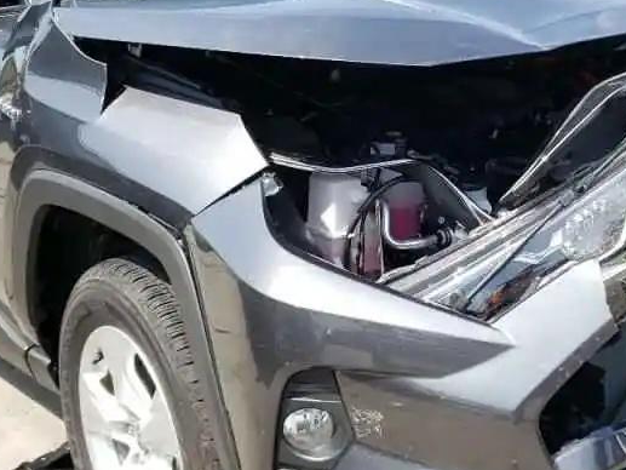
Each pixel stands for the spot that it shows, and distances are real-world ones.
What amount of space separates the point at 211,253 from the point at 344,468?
0.50 m

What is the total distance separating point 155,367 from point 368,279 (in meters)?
0.56

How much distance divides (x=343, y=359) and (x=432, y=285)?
0.76 ft

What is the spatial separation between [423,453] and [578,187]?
64cm

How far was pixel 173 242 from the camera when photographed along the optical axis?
2667mm

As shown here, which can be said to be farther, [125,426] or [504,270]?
[125,426]

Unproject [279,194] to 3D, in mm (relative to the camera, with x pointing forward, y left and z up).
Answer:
(2577, 67, 83)

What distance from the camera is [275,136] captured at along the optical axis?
2.87 m

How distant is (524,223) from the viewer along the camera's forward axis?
249cm

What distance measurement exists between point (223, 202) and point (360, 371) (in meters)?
0.47

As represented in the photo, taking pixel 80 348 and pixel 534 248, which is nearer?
pixel 534 248

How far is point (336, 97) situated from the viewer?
120 inches

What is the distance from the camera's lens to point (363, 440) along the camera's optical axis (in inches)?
94.6

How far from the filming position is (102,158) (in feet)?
9.45

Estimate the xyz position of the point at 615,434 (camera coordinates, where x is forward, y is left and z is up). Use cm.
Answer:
(230, -56, -37)

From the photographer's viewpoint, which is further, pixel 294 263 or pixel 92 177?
pixel 92 177

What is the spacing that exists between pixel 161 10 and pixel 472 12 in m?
0.70

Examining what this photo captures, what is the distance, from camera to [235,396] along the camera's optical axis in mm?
2552

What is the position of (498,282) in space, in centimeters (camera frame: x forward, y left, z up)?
(237, -35, -9)

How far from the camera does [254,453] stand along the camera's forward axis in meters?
2.52

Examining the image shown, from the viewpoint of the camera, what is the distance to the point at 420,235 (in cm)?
273
